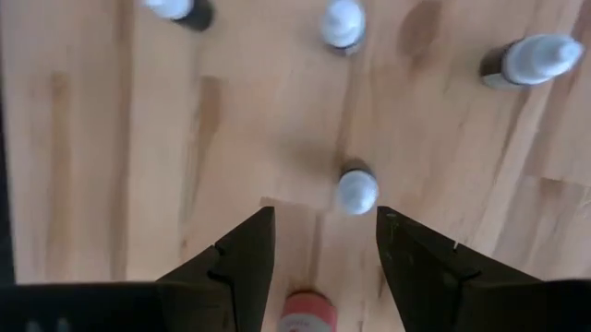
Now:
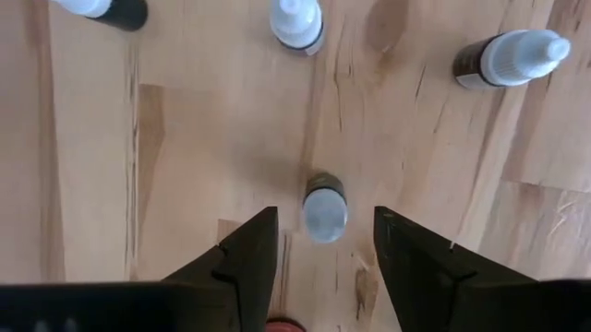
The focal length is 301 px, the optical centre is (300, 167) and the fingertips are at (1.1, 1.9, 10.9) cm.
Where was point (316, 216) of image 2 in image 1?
[348, 196]
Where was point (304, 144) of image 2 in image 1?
[340, 133]
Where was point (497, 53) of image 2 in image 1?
[517, 56]
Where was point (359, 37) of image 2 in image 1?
[394, 40]
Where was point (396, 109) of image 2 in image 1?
[425, 104]
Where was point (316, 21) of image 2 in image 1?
[357, 26]
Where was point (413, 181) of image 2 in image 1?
[439, 170]
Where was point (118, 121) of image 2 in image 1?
[181, 107]
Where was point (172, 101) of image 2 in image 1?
[227, 92]
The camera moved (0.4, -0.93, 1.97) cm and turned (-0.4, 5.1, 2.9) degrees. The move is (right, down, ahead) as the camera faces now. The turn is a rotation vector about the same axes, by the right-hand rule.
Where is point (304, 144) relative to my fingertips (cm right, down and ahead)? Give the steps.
In image 1: (340, 133)
Lens distortion: small
With the camera's turn undone = (340, 133) rotated by (0.4, -5.1, -2.9) degrees = (311, 130)
Shift in y = 130 - 144 = -14 px
Pixels from centre = 130 - 167 = -37 px
Depth = (focal length * move down - pixels from centre * move ahead) / shift = (301 * (-0.93) - (-37) * 1.97) / (-14) = (-279.93 - (-72.89)) / (-14) = -207.04 / (-14) = 14.8 cm
Right of the camera = (x - centre x) * depth / focal length = (304 - 300) * 14.8 / 301 = 0.2 cm
Down from the camera = (y - centre y) * depth / focal length = (144 - 167) * 14.8 / 301 = -1.1 cm
From the fingertips = (right, down, depth) - fingertips = (0.2, -1.1, 14.8) - (1.1, 1.9, 10.9) = (-0.9, -3.0, 3.9) cm
If I closed now, would that point be between the fingertips? no
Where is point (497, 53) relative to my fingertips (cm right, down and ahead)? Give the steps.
In image 1: (517, 56)
Lens distortion: small
With the camera's turn undone = (517, 56) rotated by (0.4, -5.1, -2.9) degrees = (474, 50)
Shift in x = 474 - 497 = -23 px
Pixels from centre = 474 - 300 = 174 px
Depth = (focal length * move right - pixels from centre * move ahead) / shift = (301 * 0.4 - 174 * 1.97) / (-23) = (120.4 - 342.78) / (-23) = -222.38 / (-23) = 9.7 cm
Right of the camera = (x - centre x) * depth / focal length = (497 - 300) * 9.7 / 301 = 6.3 cm
Down from the camera = (y - centre y) * depth / focal length = (53 - 167) * 9.7 / 301 = -3.7 cm
From the fingertips = (right, down, depth) - fingertips = (6.3, -3.7, 9.7) - (1.1, 1.9, 10.9) = (5.2, -5.6, -1.2) cm
If I closed now, would that point be between the fingertips? no
